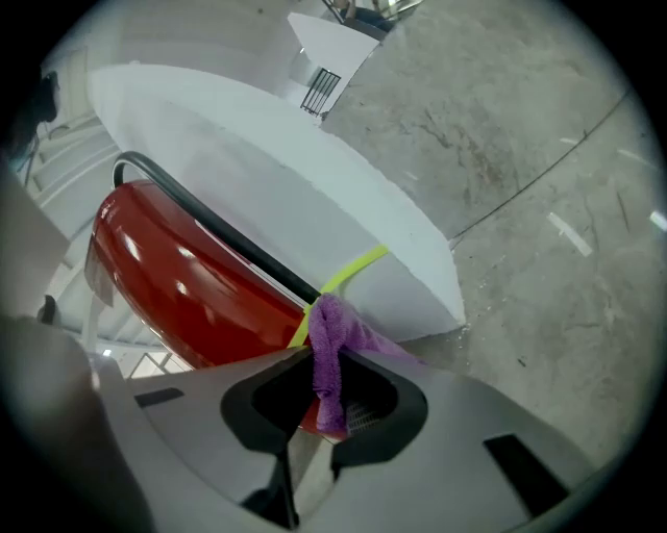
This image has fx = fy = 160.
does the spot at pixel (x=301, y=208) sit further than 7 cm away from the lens Yes.
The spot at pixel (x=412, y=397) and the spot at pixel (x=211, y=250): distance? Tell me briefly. Just about 17.7 cm.
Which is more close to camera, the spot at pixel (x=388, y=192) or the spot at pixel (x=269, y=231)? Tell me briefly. the spot at pixel (x=269, y=231)
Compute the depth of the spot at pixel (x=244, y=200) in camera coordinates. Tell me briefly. About 13.7 cm from the camera.
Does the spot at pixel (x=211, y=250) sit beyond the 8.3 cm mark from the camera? Yes.
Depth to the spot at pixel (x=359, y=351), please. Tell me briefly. Around 9.7 cm.
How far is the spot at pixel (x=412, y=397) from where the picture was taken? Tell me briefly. 4.8 cm from the camera.
